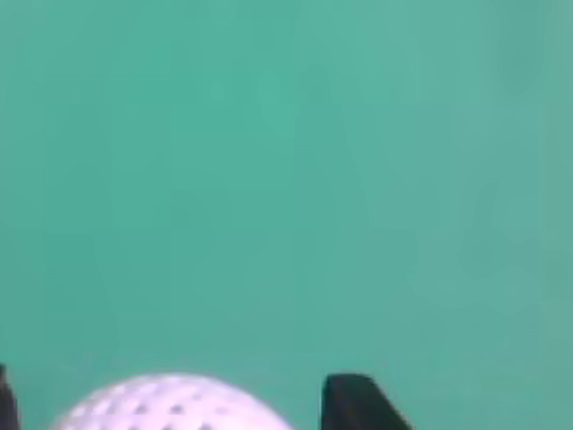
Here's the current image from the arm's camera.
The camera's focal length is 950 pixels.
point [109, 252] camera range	20.8 cm
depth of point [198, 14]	21.8 cm
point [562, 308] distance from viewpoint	20.3 cm
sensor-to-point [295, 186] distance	20.9 cm
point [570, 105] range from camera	20.8 cm
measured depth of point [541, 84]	20.9 cm
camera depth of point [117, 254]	20.8 cm
